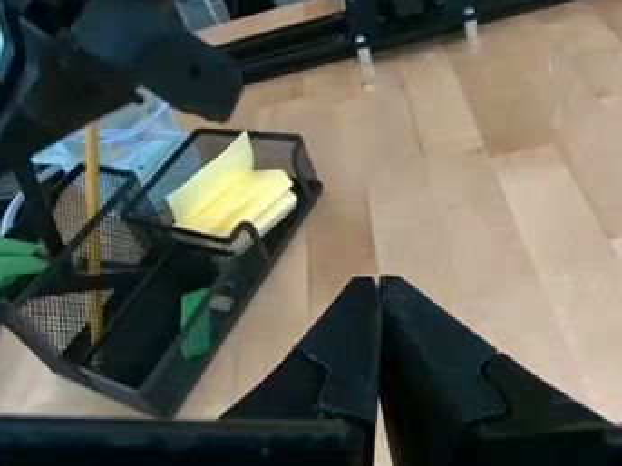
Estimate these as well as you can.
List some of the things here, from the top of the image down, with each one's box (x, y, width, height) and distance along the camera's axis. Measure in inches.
- yellow sticky note pad: [167, 132, 87, 95], 15.9 in
- yellow sticky note pad: [185, 169, 107, 67], 16.3 in
- green eraser: [180, 288, 32, 71], 13.8 in

